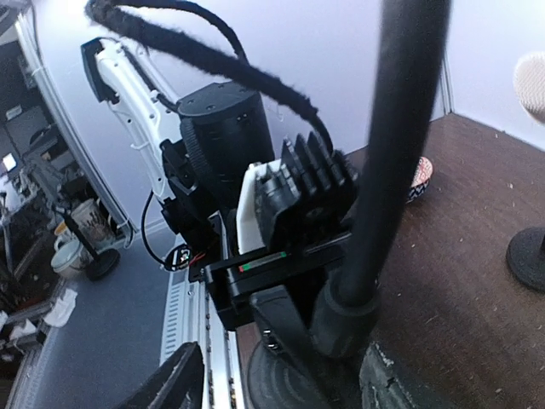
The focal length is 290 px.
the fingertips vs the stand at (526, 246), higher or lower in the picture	lower
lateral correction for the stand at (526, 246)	right
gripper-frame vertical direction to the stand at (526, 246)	down
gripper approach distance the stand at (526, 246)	17.5 centimetres
